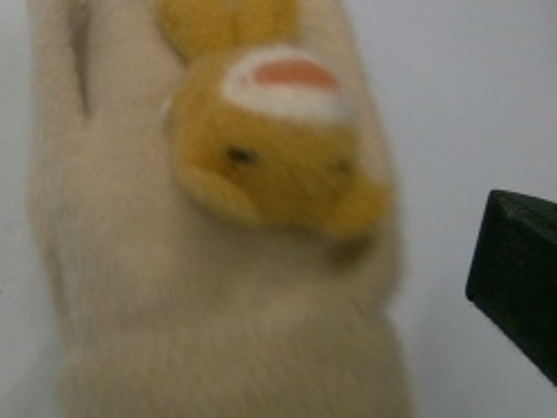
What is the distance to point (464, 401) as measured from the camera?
150 millimetres

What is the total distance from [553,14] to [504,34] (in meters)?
0.02

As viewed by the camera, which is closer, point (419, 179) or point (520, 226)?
point (520, 226)

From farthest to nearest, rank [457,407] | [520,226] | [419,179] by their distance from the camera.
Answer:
1. [419,179]
2. [457,407]
3. [520,226]

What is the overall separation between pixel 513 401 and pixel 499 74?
4.49 inches

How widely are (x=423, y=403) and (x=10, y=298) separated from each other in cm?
12.5

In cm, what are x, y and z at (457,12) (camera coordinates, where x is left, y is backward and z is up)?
(-6.7, -19.9, 7.5)

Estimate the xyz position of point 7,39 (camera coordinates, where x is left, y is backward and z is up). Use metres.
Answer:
(0.097, -0.162, 0.061)

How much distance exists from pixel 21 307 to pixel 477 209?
149 millimetres

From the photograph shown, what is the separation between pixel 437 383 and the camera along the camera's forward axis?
0.494ft

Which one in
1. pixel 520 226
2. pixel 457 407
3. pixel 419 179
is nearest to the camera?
pixel 520 226

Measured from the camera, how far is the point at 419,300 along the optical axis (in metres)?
0.16

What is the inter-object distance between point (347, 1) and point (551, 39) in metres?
0.08

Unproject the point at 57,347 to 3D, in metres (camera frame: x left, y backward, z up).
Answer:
(0.064, -0.131, -0.040)

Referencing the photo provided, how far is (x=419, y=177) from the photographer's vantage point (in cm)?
17.4

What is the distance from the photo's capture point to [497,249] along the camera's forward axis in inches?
3.13

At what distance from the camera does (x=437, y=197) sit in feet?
0.56

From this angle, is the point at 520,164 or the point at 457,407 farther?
the point at 520,164

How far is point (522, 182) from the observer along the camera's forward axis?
18.0 centimetres

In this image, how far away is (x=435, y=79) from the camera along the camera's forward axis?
187 mm

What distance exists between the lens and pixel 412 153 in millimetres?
176

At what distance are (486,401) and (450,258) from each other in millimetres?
43
